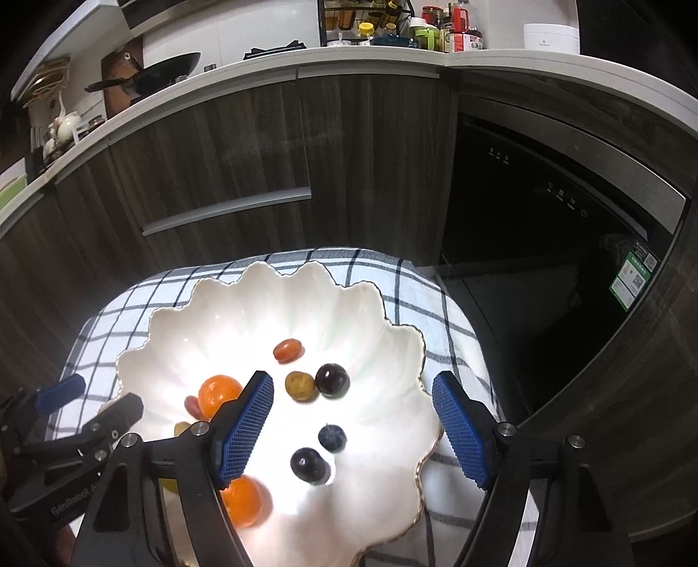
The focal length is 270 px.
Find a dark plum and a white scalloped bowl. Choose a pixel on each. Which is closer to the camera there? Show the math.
Dark plum: pixel (330, 378), depth ≈ 21.3 cm
White scalloped bowl: pixel (229, 329), depth ≈ 26.1 cm
Compare the depths: 21.3 < 26.1
Answer: dark plum
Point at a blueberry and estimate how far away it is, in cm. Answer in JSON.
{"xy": [333, 438], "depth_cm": 18.4}
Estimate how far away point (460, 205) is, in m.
0.666
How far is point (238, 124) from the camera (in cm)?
53.1
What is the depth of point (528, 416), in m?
0.457
